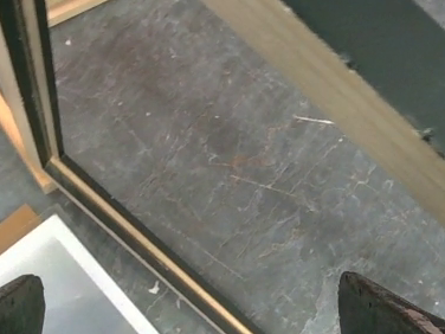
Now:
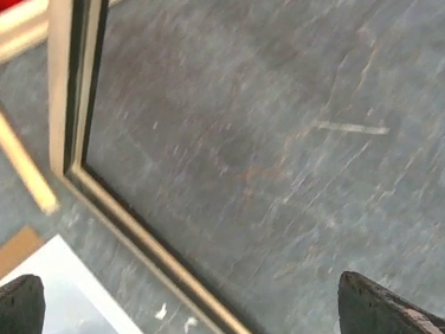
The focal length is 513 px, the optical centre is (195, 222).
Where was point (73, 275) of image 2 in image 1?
[71, 250]
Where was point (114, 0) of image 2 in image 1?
out of view
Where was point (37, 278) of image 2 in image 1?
on the gripper
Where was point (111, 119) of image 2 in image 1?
[106, 106]
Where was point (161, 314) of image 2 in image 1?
[154, 290]
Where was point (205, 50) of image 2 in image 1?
[194, 47]
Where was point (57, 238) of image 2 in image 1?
[54, 217]
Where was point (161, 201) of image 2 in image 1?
[154, 184]
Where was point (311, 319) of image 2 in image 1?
[295, 296]
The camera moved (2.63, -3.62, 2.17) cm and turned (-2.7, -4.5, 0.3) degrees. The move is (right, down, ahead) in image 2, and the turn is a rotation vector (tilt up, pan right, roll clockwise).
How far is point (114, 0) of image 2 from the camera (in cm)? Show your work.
In image 1: out of view, so can't triangulate
Depth ≈ 44.0 cm
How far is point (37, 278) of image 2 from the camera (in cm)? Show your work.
In image 1: it moves with the camera, so can't triangulate
Depth ≈ 14.5 cm
